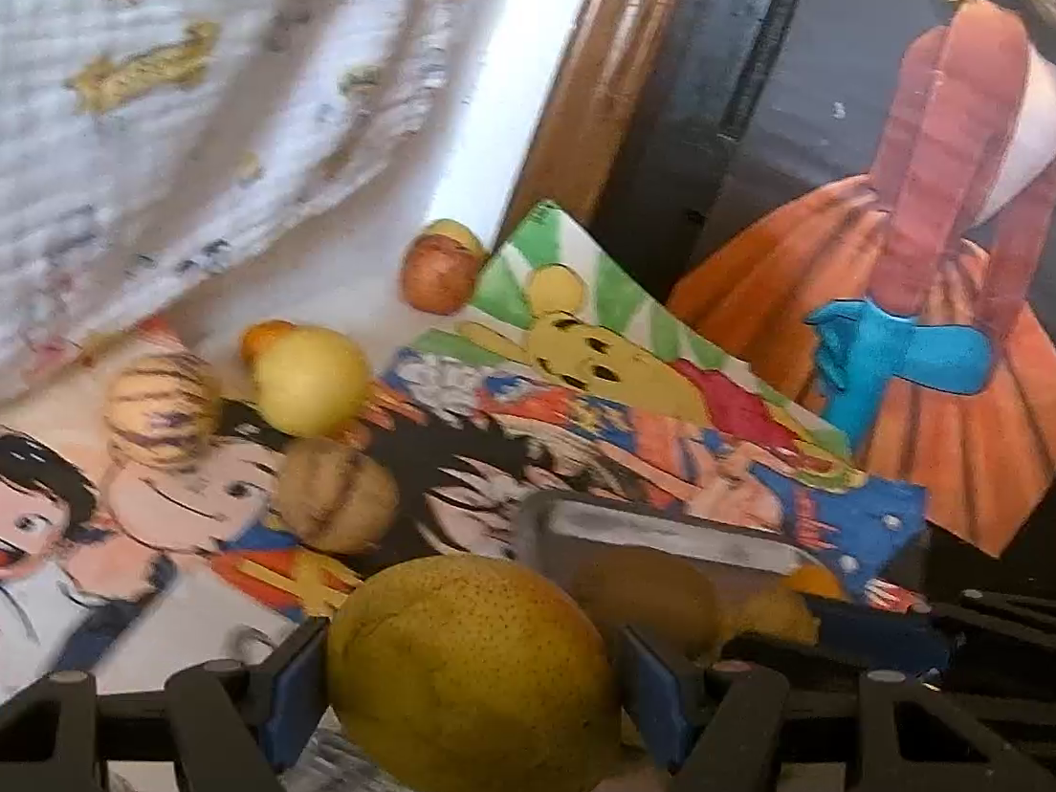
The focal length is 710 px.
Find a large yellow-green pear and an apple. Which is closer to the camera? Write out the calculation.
Large yellow-green pear: at (472, 679), depth ≈ 11.9 cm
Apple: at (438, 273), depth ≈ 53.8 cm
Compare the depths: 11.9 < 53.8
Closer to the camera: large yellow-green pear
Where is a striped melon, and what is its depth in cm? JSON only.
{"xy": [163, 411], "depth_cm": 26.9}
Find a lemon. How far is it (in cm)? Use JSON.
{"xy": [309, 381], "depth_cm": 32.9}
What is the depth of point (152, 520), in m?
0.27
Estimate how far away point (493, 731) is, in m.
0.12
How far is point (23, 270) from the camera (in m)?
0.21
